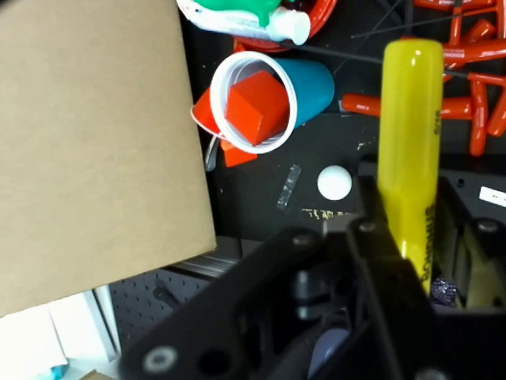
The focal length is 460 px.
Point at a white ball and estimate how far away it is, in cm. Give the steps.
Location: (335, 182)
Opposite edges: (334, 165), (334, 200)
Span in pixels = 200 - 165 = 35 px
Actual span ~ 4.0 cm
Distance = focal length * actual span / span in pixels = 460 * 4.0 / 35 = 52.6 cm
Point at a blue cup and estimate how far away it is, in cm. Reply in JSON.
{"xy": [313, 90], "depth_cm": 47.5}
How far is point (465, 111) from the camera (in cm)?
43.8
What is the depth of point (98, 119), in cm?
53.2
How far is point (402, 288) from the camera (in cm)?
9.4
